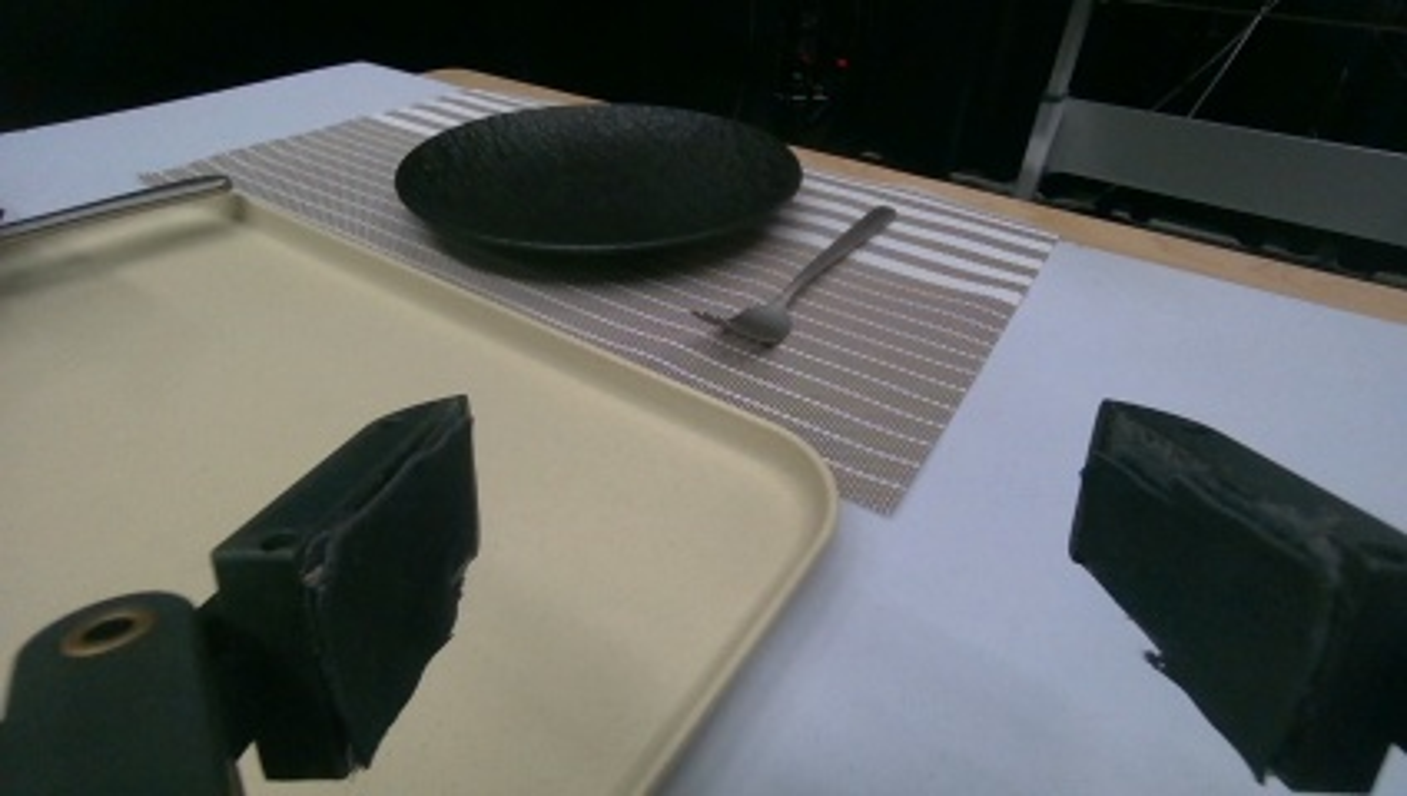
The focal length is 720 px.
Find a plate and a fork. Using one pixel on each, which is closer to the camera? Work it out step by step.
Plate: pixel (572, 177), depth ≈ 40.4 cm
Fork: pixel (758, 323), depth ≈ 29.5 cm
Compare the depths: 29.5 < 40.4
Closer: fork
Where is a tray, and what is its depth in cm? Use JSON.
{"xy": [217, 336], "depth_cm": 27.5}
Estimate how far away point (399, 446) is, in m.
0.077
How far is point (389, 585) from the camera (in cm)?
7.0
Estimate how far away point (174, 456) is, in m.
0.224
